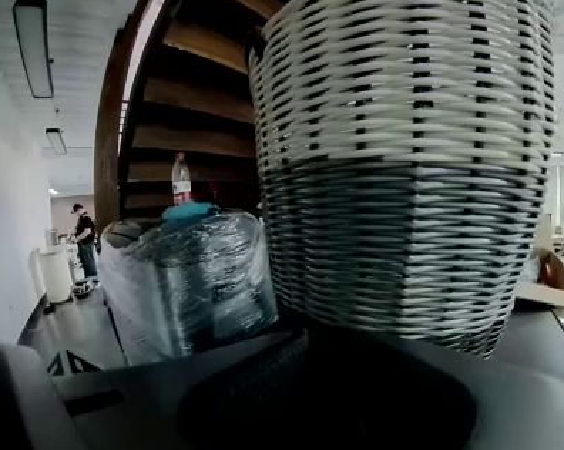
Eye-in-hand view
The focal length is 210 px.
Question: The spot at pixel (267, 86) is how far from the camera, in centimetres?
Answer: 18.6cm

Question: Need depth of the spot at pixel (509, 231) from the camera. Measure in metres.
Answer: 0.104m

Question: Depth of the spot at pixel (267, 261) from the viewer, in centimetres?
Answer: 87.6cm

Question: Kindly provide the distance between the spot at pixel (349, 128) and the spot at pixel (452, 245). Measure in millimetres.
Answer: 111mm

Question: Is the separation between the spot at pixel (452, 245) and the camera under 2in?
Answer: no

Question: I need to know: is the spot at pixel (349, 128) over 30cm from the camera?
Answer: no

